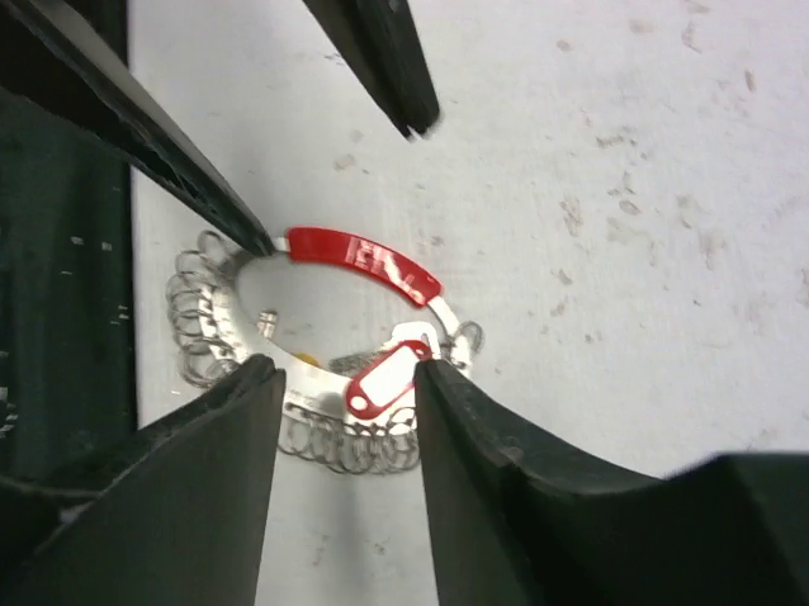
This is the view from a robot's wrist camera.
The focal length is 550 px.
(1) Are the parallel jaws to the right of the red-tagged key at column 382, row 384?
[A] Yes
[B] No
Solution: [B] No
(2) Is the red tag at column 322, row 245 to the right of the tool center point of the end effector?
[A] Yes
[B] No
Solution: [B] No
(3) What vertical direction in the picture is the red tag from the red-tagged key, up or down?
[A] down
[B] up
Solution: [B] up
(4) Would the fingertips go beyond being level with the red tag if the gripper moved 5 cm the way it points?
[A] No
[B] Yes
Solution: [A] No
